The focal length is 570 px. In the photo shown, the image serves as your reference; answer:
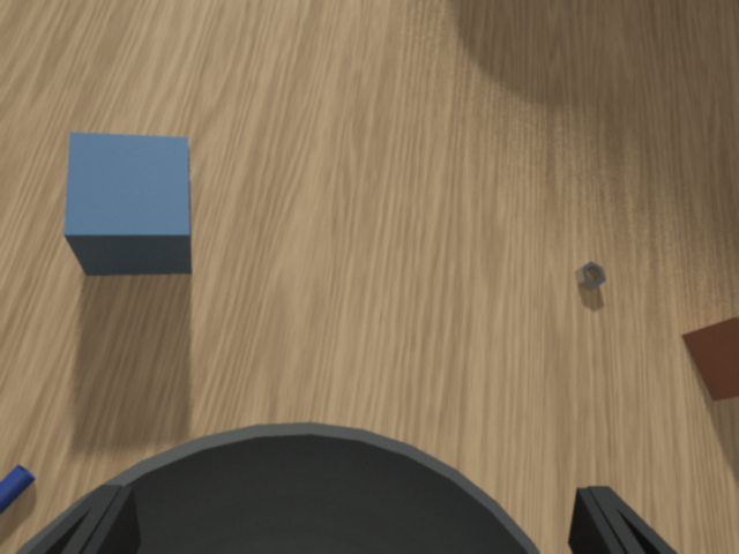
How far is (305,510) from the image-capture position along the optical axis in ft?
0.527

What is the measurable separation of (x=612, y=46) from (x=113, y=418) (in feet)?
0.902

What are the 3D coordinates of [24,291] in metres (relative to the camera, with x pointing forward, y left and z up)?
(0.174, 0.105, -0.004)

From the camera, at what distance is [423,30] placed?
25.4cm

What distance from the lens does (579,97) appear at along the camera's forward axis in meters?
0.265

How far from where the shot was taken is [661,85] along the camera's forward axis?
0.282 meters

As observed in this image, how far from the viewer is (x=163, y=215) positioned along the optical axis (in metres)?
0.160

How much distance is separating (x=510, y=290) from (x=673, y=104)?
14.4 centimetres

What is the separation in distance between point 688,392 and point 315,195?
0.538 ft

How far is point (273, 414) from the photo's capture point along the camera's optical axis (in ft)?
0.592

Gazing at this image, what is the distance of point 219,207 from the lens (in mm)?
200

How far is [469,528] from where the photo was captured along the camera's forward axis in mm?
156

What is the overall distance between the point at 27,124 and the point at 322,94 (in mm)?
105

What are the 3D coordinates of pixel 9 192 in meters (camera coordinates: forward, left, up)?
(0.183, 0.115, 0.027)

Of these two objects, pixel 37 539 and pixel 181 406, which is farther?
pixel 181 406

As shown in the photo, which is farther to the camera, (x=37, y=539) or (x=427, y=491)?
(x=427, y=491)

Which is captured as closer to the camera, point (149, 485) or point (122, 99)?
point (149, 485)
